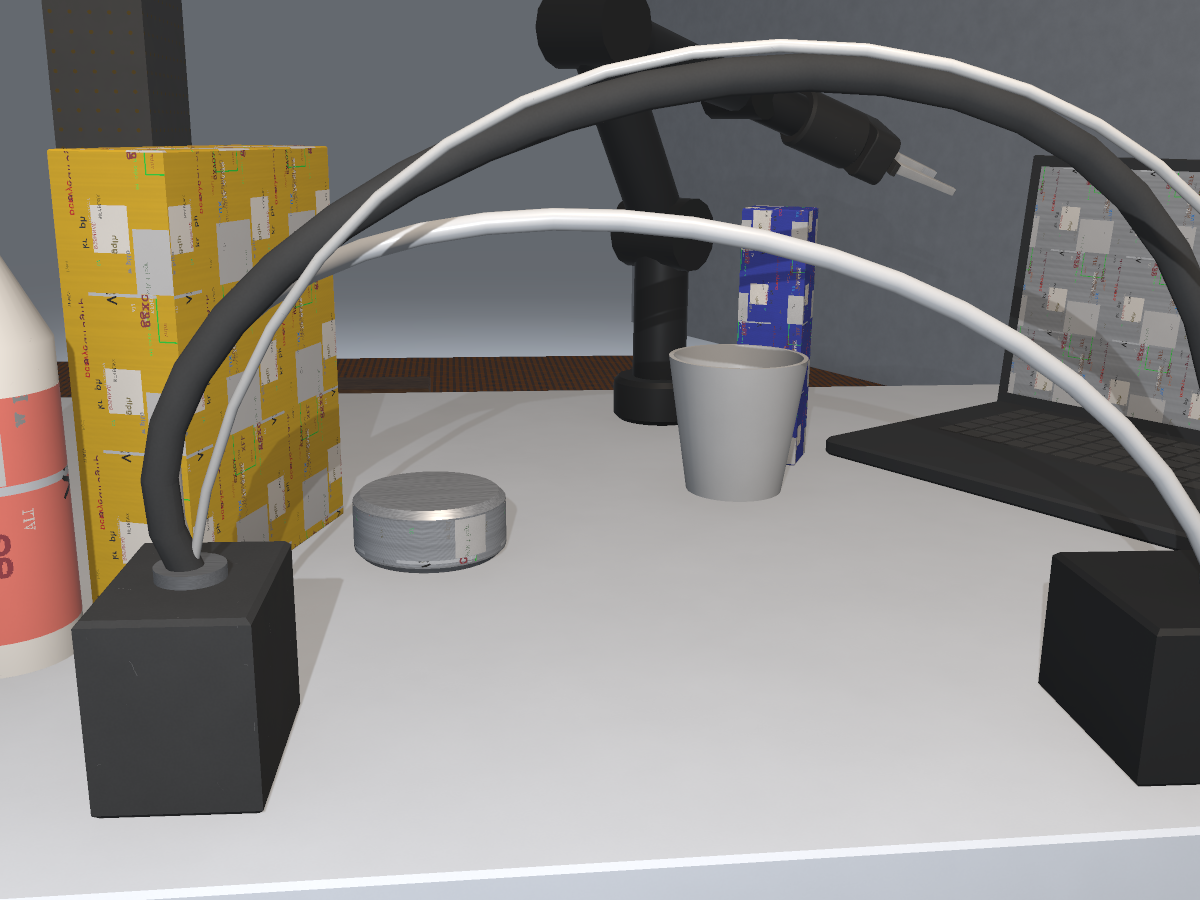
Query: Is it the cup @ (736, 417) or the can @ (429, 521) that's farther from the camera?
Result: The cup.
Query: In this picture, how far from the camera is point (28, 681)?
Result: Around 52 centimetres.
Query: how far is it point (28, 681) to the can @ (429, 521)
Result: Around 21 centimetres.
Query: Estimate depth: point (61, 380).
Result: Around 462 centimetres.
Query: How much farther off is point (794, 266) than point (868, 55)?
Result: Around 50 centimetres.
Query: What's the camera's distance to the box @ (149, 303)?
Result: Around 56 centimetres.
